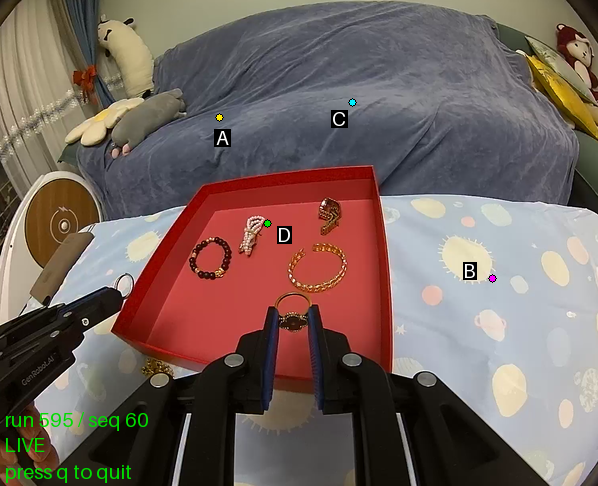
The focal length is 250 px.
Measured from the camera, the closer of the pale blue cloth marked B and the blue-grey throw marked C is the pale blue cloth.
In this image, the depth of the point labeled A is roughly 33.2 inches.
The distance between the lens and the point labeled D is 12.2 inches.
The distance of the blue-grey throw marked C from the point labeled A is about 20.2 inches.
